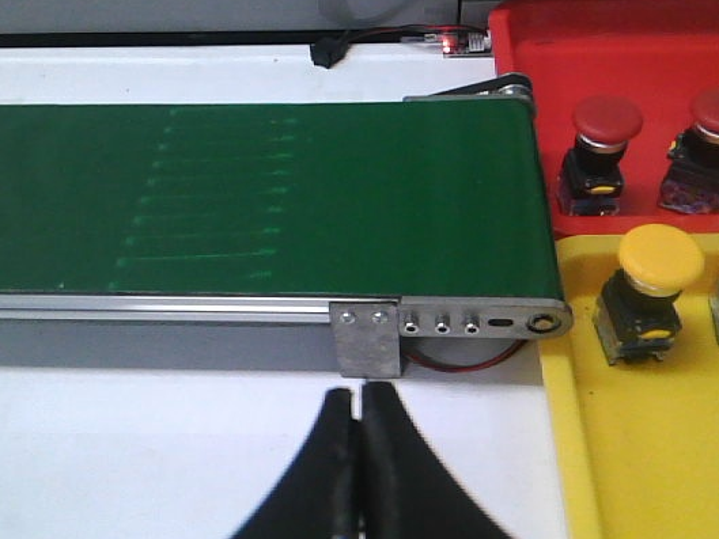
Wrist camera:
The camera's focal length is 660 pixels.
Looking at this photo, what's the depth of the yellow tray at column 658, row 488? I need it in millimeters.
315 mm

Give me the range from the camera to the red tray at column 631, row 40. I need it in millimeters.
535 mm

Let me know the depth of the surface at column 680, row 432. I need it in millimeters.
330 mm

